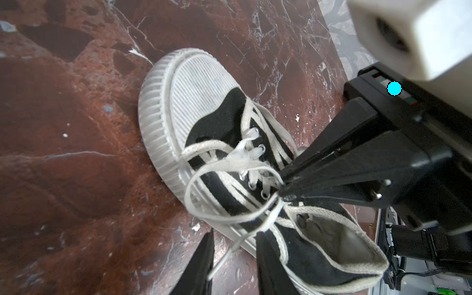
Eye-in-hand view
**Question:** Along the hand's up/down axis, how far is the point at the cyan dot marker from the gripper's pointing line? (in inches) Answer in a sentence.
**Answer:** In the gripper's frame, the point at the cyan dot marker sits relative to its pointing line, up or down, at 2.8 inches up.

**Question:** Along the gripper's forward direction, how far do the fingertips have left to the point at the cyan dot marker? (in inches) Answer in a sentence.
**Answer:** Ignoring sideways offset, the point at the cyan dot marker is ahead of the fingertips along the gripper's axis by 1.9 inches.

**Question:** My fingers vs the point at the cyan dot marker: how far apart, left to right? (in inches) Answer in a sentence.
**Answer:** I need to move sideways to line up with the point at the cyan dot marker, and the move is 4.1 inches to the right.

